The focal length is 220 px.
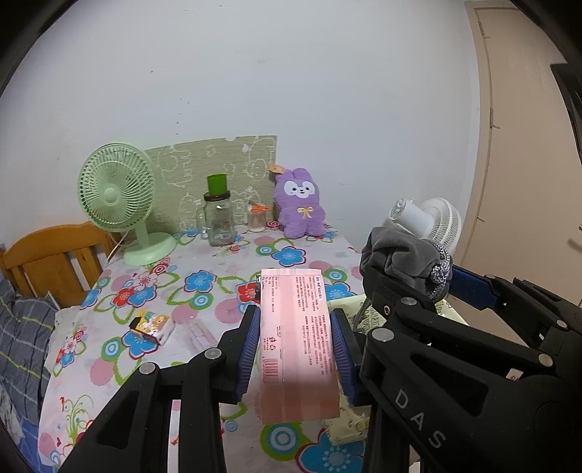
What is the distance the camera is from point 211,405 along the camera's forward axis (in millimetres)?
50

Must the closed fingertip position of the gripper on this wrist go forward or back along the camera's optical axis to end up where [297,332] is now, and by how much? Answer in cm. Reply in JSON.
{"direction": "back", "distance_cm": 2.0}

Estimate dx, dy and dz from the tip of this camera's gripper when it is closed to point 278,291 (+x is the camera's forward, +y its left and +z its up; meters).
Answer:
(-0.002, 0.008, 0.013)

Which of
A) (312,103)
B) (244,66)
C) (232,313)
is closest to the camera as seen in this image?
(232,313)

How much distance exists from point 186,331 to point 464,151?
133.4 cm

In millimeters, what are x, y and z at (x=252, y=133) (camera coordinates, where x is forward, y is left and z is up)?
(592, 121, 360)

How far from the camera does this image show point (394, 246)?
114 mm

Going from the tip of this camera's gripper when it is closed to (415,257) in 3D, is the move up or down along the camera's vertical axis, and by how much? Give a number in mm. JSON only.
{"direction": "up", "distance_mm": 33}

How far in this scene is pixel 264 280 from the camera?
0.436 ft

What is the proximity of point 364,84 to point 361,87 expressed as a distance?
15 millimetres

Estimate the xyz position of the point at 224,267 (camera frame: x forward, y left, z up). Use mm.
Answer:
(500, 158, -30)

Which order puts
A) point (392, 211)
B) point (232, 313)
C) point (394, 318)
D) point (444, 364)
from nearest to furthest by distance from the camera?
point (444, 364)
point (394, 318)
point (232, 313)
point (392, 211)

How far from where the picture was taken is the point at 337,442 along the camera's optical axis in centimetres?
16.3

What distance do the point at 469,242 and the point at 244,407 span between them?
1295 millimetres

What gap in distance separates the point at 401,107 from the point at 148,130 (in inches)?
34.59

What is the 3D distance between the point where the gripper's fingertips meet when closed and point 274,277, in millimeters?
24

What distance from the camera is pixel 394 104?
0.64m

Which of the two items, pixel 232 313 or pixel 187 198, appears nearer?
pixel 232 313

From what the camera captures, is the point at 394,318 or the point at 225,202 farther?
the point at 225,202

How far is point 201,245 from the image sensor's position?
592 millimetres

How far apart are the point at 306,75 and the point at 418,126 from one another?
0.50 m

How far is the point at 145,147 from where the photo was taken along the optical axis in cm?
50.7

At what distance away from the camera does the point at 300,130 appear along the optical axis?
2.041ft

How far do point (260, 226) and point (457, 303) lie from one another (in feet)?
4.07

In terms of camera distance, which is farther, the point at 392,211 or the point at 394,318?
the point at 392,211

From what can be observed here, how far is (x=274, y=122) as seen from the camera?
591 mm

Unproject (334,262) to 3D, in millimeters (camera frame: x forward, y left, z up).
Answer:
(523, -98, -19)
